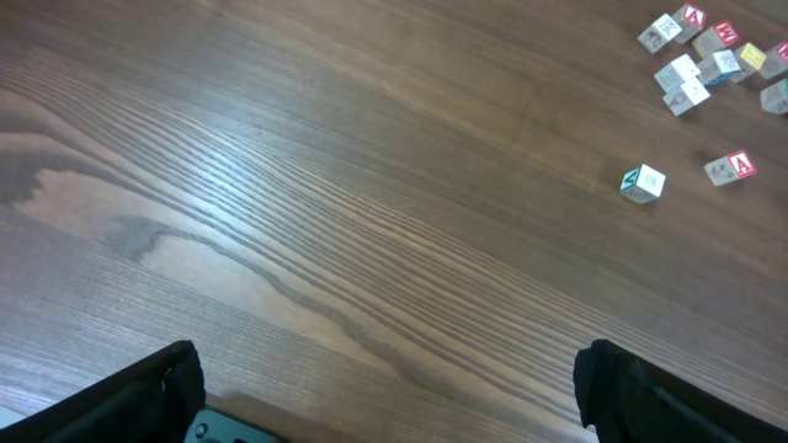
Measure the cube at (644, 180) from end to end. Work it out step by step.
Real span ≈ 4.0 cm
Endpoints: (634, 201), (650, 168)
Span in the image = √((650 − 634)² + (201 − 168)²) = 37 px
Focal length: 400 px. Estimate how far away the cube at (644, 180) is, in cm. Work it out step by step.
Distance from the camera = focal length × real span / span in the image = 400 × 4.0 / 37 = 43.2 cm
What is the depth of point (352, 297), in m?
0.391
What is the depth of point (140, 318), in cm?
35.9
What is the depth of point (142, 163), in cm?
39.3
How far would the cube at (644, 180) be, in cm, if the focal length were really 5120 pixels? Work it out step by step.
Distance from the camera = focal length × real span / span in the image = 5120 × 4.0 / 37 = 553.5 cm
